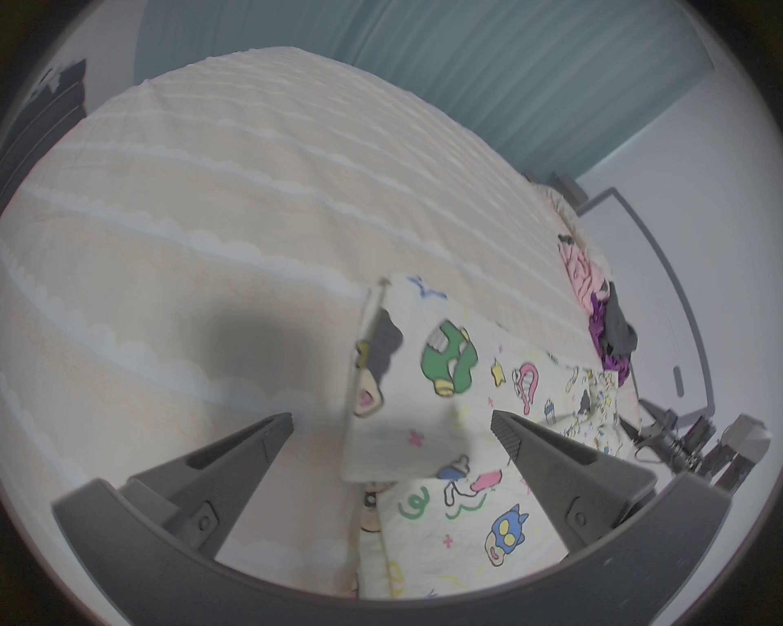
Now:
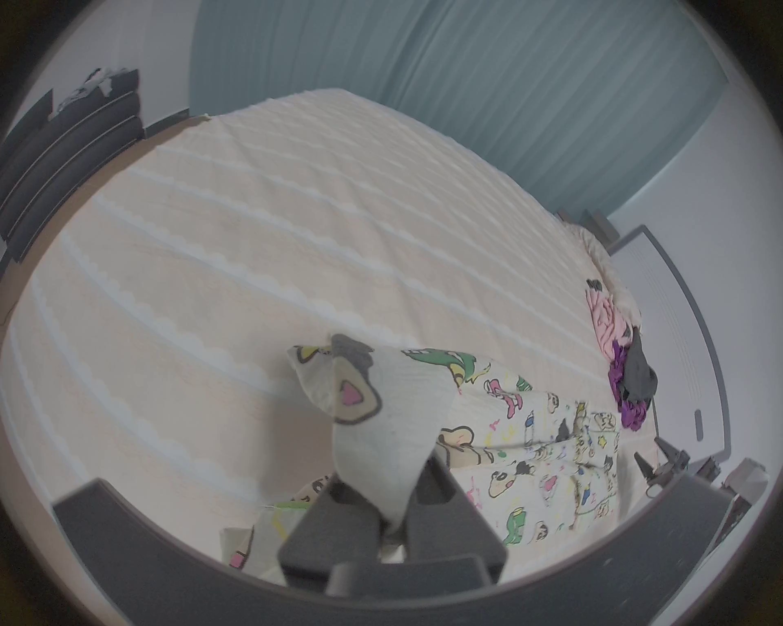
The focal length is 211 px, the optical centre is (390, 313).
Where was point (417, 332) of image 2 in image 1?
[344, 265]
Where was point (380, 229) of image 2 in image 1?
[304, 151]
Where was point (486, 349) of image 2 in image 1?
[454, 291]
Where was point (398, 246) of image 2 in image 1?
[327, 169]
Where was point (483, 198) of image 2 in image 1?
[444, 142]
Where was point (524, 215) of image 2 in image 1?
[490, 166]
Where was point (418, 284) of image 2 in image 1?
[352, 209]
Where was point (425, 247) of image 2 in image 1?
[366, 172]
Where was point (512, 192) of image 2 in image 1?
[476, 145]
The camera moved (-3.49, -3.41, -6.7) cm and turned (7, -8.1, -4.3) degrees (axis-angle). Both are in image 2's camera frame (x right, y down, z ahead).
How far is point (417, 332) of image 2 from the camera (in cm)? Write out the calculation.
Same point in image 1: (344, 265)
Lens distortion: small
Without the rotation = (344, 265) rotated by (-7, 8.1, 4.3) degrees = (378, 290)
Parallax in y = 290 - 332 = -42 px
Pixels from centre = 290 - 313 = -23 px
Depth = (focal length * move down - pixels from centre * move ahead) / parallax = (211 * (-3.41) - (-23) * (-6.7)) / (-42) = (-719.51 - 154.1) / (-42) = -873.61 / (-42) = 20.8 cm
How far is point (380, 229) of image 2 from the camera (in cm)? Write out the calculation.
Same point in image 1: (304, 151)
Lens distortion: too large to triangulate
Depth by eye ≈ 26.5 cm
